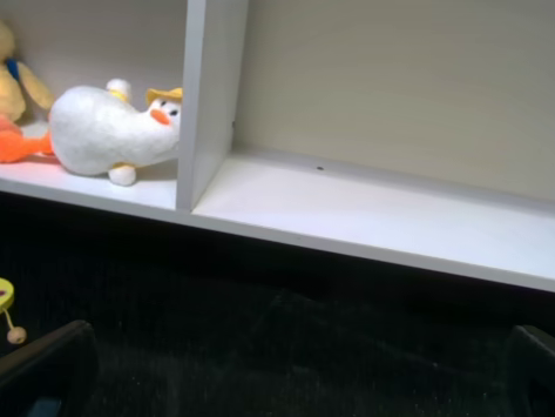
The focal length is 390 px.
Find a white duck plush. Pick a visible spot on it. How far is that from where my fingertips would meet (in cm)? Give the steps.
Where the fingertips would meet: at (280, 333), depth ≈ 9.9 cm
White duck plush: at (106, 139), depth ≈ 31.4 cm
Forward = object depth - fingertip depth = 31.4 - 9.9 = 21.5 cm
Right of the fingertips ≈ -14.2 cm
Down from the fingertips ≈ -9.3 cm
Straight-line distance = sqrt(forward^2 + right^2 + down^2) = sqrt(21.5^2 + (-14.2)^2 + (-9.3)^2) = 27.4 cm
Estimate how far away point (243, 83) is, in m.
0.45
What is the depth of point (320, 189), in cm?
40.4
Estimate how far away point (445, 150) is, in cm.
48.5
